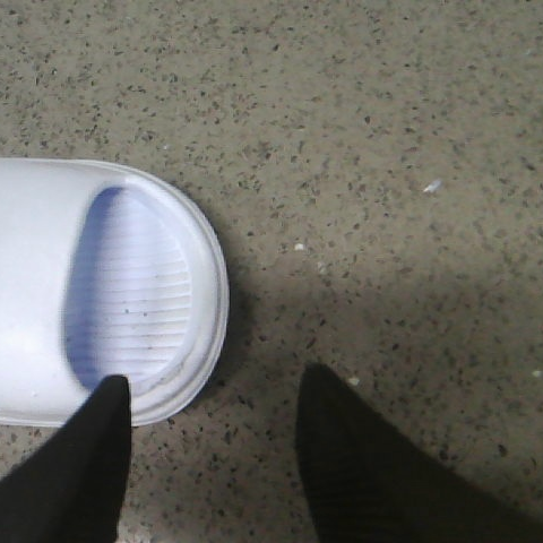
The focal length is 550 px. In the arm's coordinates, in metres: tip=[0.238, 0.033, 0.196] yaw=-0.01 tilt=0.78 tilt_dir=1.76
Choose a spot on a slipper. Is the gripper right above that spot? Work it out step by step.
Slipper: at (14, 282)
Going straight down, the gripper lands at: (264, 441)
Gap right in the picture: about -0.069 m
Gap up in the picture: about 0.046 m
Picture right, in the arm's axes = (cos(yaw), sin(yaw)) = (cos(-0.01), sin(-0.01)) = (1.000, -0.010)
Picture up, in the arm's axes = (-sin(yaw), cos(yaw)) = (0.010, 1.000)
Move = gap right * picture right + gap up * picture up = -0.069 * (1.000, -0.010) + 0.046 * (0.010, 1.000) = (-0.069, 0.047) m
Goal = tip + move = (0.238, 0.033) + (-0.069, 0.047) = (0.169, 0.080) m
Distance to move = sqrt((-0.069)^2 + 0.047^2) = 0.083 m
Lined up (within 0.02 m)? 0.083 >= 0.02, so no
